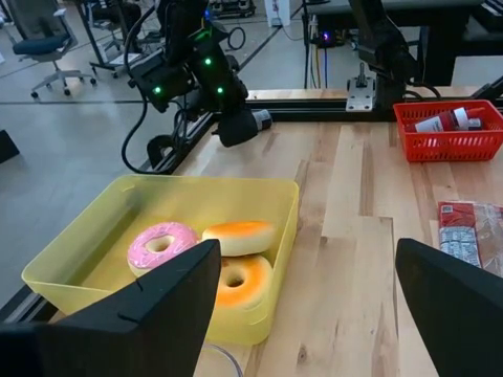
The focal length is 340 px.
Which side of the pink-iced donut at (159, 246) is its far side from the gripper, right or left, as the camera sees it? left
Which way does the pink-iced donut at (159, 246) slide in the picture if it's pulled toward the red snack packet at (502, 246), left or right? right
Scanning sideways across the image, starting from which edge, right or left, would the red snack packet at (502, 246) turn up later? left
